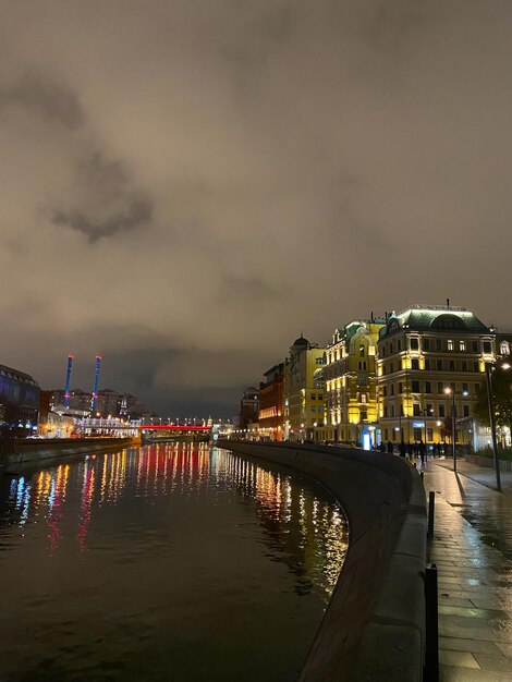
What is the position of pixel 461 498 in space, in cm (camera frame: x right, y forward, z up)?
(910, 2298, -697)

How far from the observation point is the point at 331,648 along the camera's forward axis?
7.48m

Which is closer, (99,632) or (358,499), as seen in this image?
(99,632)

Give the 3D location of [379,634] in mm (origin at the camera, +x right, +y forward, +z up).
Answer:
(1211, 5082, -2876)

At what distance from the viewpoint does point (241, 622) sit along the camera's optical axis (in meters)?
13.1

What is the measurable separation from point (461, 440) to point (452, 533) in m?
70.5

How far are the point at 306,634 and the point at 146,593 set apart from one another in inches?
208

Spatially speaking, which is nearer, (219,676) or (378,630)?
(378,630)

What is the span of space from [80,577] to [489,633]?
13354 mm

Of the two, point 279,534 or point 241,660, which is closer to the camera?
point 241,660

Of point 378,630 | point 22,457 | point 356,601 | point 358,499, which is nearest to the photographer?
point 378,630

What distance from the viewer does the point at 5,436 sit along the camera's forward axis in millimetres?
62219

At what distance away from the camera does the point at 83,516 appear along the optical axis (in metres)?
29.1

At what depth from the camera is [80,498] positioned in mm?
37281

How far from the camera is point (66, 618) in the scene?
13242 mm

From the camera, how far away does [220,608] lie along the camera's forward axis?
14.1m

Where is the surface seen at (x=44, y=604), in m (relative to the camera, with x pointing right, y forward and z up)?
(-5.83, 14.27, -7.23)

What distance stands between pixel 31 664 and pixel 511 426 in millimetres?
50502

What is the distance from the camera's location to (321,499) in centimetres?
3916

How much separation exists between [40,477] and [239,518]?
32.9 meters

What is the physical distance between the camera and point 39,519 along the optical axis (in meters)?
28.0

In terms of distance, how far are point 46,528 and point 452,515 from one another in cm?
1867

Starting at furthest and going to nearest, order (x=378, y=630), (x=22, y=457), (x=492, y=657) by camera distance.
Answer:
(x=22, y=457), (x=492, y=657), (x=378, y=630)
